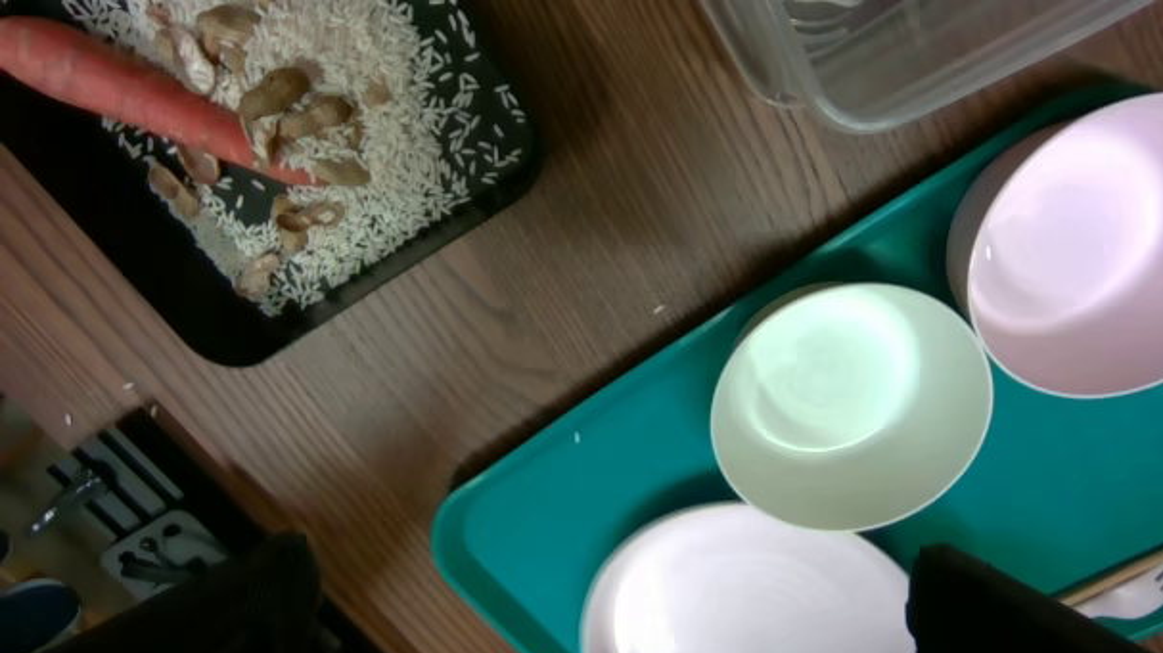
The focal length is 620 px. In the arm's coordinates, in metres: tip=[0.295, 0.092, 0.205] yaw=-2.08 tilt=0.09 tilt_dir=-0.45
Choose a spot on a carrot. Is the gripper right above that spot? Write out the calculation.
Carrot: pixel (66, 64)
Going straight down, the gripper lands at: (617, 256)
Gap right in the image: about -0.222 m
Gap up in the image: about 0.080 m
Image right, in the arm's axes = (cos(yaw), sin(yaw)) = (cos(-2.08), sin(-2.08)) = (-0.487, -0.873)
Image up, in the arm's axes = (-sin(yaw), cos(yaw)) = (0.873, -0.487)
Move = gap right * image right + gap up * image up = -0.222 * (-0.487, -0.873) + 0.080 * (0.873, -0.487) = (0.178, 0.155) m
New position = tip + move = (0.295, 0.092) + (0.178, 0.155) = (0.473, 0.247) m
Length of the move = sqrt(0.178^2 + 0.155^2) = 0.236 m
Lined up (within 0.02 m)? 0.236 >= 0.02, so no
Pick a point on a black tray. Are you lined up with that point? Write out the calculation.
Black tray: pixel (52, 135)
Going straight down, the gripper lands at: (617, 256)
Gap right in the image: about -0.249 m
Gap up in the image: about 0.052 m
Image right, in the arm's axes = (cos(yaw), sin(yaw)) = (cos(-2.08), sin(-2.08)) = (-0.487, -0.873)
Image up, in the arm's axes = (-sin(yaw), cos(yaw)) = (0.873, -0.487)
Move = gap right * image right + gap up * image up = -0.249 * (-0.487, -0.873) + 0.052 * (0.873, -0.487) = (0.167, 0.192) m
New position = tip + move = (0.295, 0.092) + (0.167, 0.192) = (0.462, 0.284) m
Length of the move = sqrt(0.167^2 + 0.192^2) = 0.254 m
Lined up (within 0.02 m)? 0.254 >= 0.02, so no
